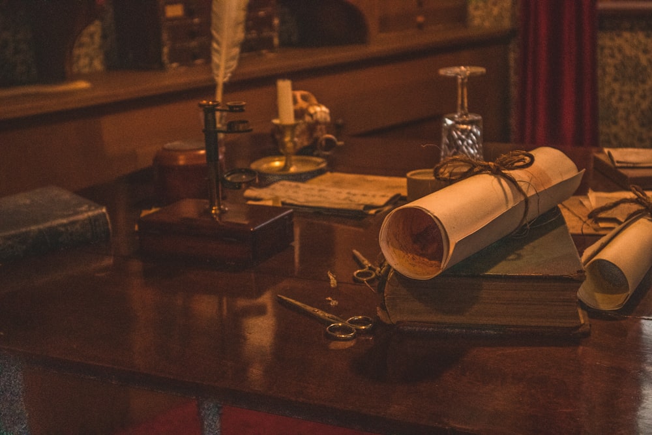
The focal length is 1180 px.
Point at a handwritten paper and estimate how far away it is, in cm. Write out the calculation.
Pixel: (328, 195)
Opposite edges: (244, 192), (400, 196)
Size in pixels = √((400 − 244)² + (196 − 192)²) = 156 px
Actual size ≈ 24.7 cm
Distance = focal length × actual size / size in pixels = 1180 × 24.7 / 156 = 186.8 cm
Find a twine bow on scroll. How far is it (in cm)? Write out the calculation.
Pixel: (480, 167)
Opposite edges: (435, 165), (531, 165)
Size in pixels = 531 − 435 = 96 px
Actual size ≈ 11.5 cm
Distance = focal length × actual size / size in pixels = 1180 × 11.5 / 96 = 141.4 cm
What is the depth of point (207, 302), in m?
1.454
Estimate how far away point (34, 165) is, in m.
2.564
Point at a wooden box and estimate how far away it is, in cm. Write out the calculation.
Pixel: (216, 235)
Opposite edges: (138, 233), (293, 231)
Size in pixels = √((293 − 138)² + (233 − 231)²) = 155 px
Actual size ≈ 21.1 cm
Distance = focal length × actual size / size in pixels = 1180 × 21.1 / 155 = 160.6 cm
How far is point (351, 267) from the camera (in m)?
1.564
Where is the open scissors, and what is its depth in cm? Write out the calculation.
Pixel: (334, 321)
Opposite edges: (276, 297), (366, 331)
Size in pixels = √((366 − 276)² + (331 − 297)²) = 96 px
Actual size ≈ 11.1 cm
Distance = focal length × actual size / size in pixels = 1180 × 11.1 / 96 = 136.4 cm
